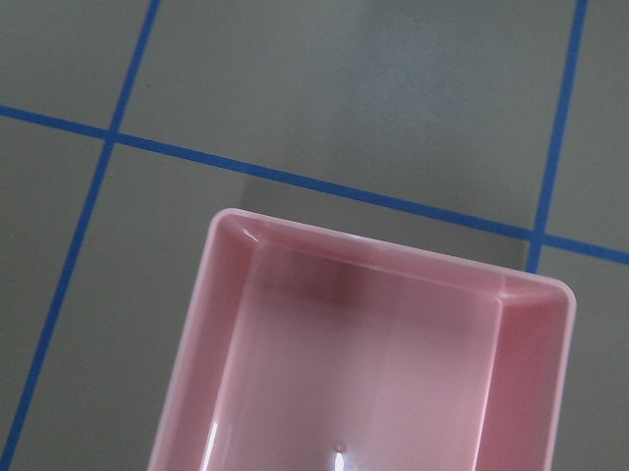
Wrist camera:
Who's closer to the camera, point [180, 359] or point [153, 26]?
point [180, 359]
From this vantage point, how far off is point [555, 35] in millimeters?
about 427 mm
What distance separates point [537, 109] from the camera in millimeters?
about 419 mm
Please tell me the depth of point [63, 118] as seen from the camera. Use millimeters.
about 447 mm
